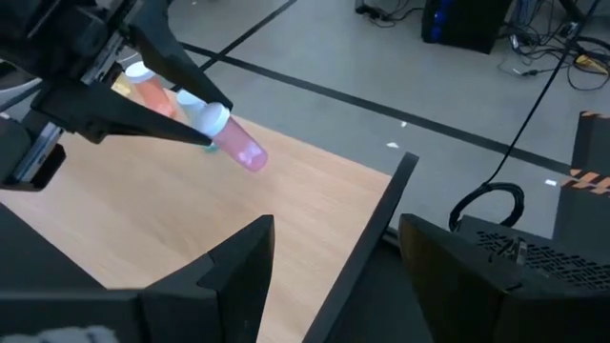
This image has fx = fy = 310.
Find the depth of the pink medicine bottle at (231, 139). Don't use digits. Twenty-three centimetres
